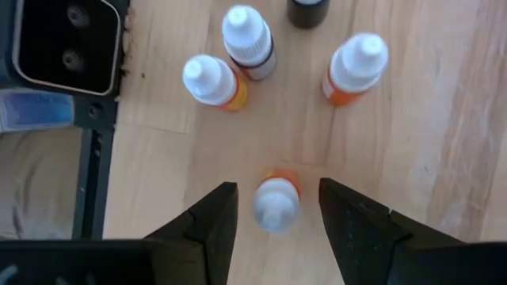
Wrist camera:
- How much should the end effector move right or left, up or down, and forward or back to get to the orange bottle at (356, 63) (mm)?
= 20 right, 51 up, 15 back
- Say how far the tool tip is from the lemon yellow bottle at (275, 203). I need it in mm. Number only.
= 19
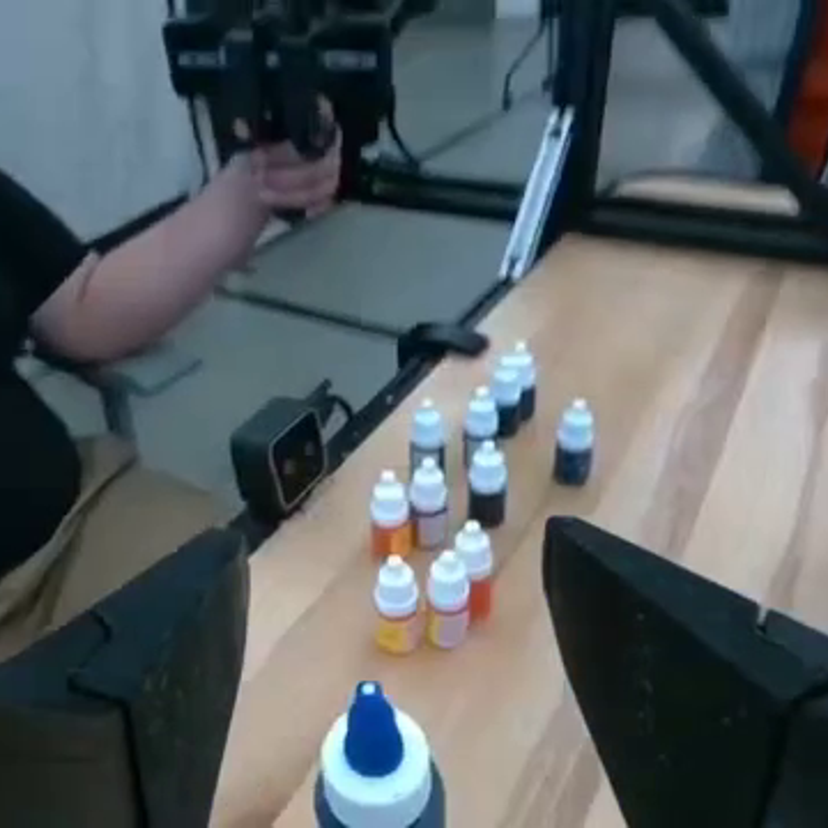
- How much should the end effector move right or left, up or down, and forward or back to get to the blue-capped bottle at (371, 755) (mm)?
= 0 left, 82 down, 43 forward
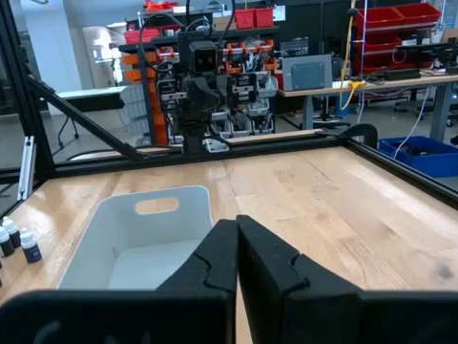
- How much should the end effector move right or left, up or down, and forward or back to get to the tray at (142, 238) (mm)?
= 98 left, 176 down, 272 forward
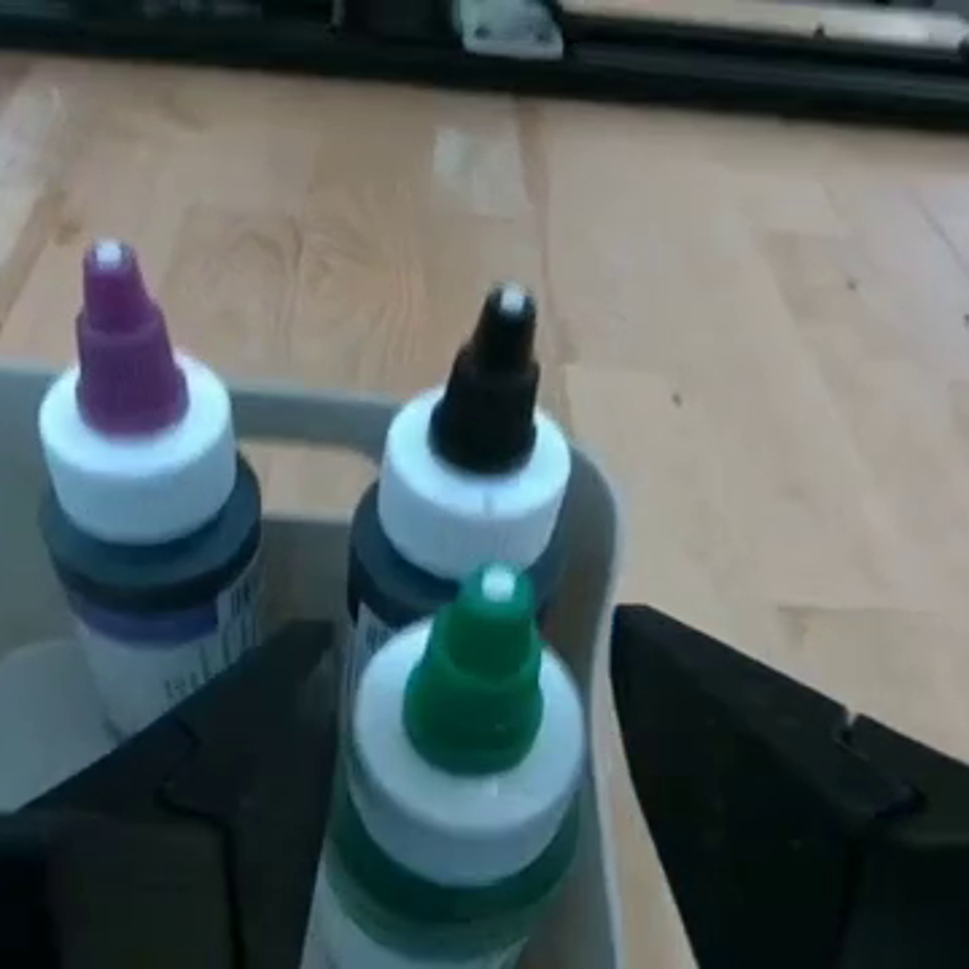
- How much should the end effector move right or left, up or down, and forward or back to get to the purple-tipped bottle at (144, 458) (mm)?
= 44 left, 18 up, 17 forward
